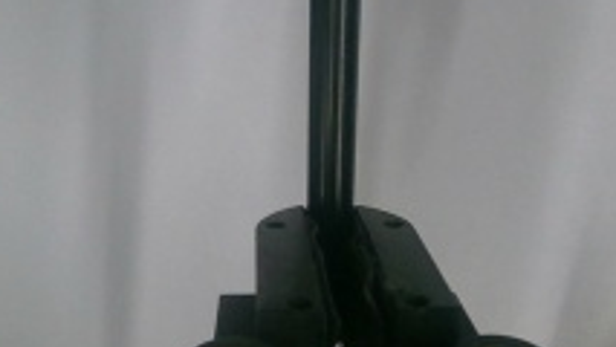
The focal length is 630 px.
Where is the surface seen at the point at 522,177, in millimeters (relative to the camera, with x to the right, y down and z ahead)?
(71, 2, 212)

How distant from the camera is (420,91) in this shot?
7.93 inches

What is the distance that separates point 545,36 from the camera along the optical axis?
203 millimetres

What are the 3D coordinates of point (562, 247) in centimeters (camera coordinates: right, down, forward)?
(8.7, 2.6, 22.0)

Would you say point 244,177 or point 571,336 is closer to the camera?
point 244,177

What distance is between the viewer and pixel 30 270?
0.198m

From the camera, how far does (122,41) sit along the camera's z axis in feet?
0.612

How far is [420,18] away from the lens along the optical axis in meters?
0.196

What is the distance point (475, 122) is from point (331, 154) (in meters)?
0.133

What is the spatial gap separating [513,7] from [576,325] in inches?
4.51

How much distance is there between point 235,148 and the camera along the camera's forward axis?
0.650 ft

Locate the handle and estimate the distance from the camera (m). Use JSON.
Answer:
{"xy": [334, 91], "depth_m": 0.083}

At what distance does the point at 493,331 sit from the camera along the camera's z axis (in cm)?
22.4

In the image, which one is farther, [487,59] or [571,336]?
[571,336]

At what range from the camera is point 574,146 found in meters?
0.212

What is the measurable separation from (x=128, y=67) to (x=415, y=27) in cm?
8.7

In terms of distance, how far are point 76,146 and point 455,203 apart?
0.404 feet
